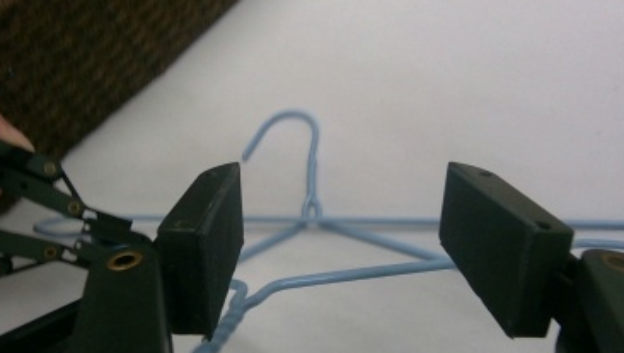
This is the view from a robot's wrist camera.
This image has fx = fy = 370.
Query: How far into the scene is pixel (294, 324), counting from the camera?
Result: 218 mm
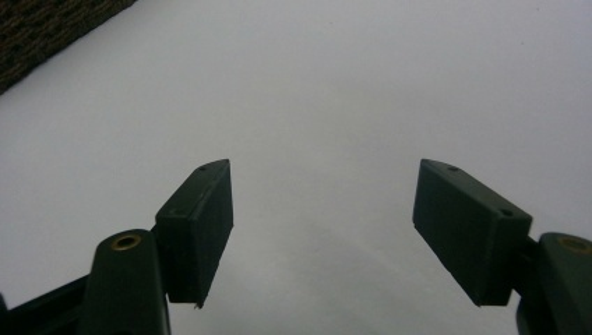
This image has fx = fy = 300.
Query: How far into the scene is pixel (28, 45), counting from the camera?
Result: 278 mm
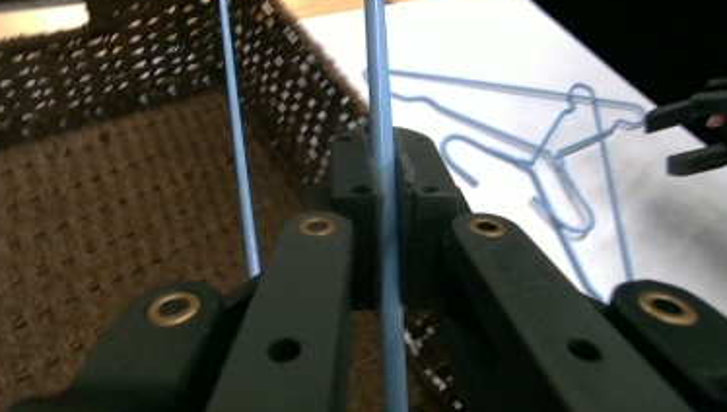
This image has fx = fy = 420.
Query: How far into the scene is pixel (59, 317), counting from the camera?
Result: 223 mm
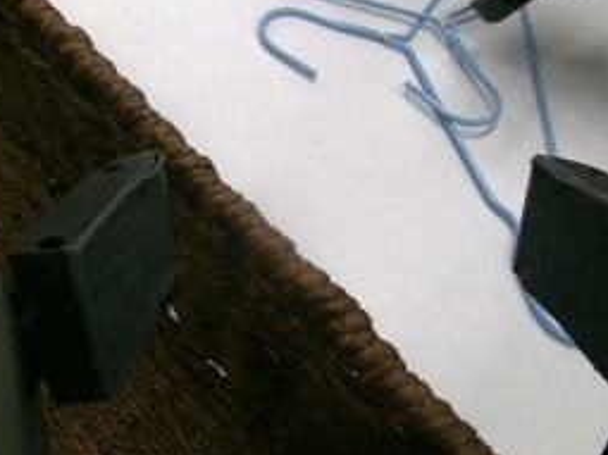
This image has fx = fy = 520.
Query: How far into the scene is pixel (365, 365), counting from the camera?
Result: 104 mm
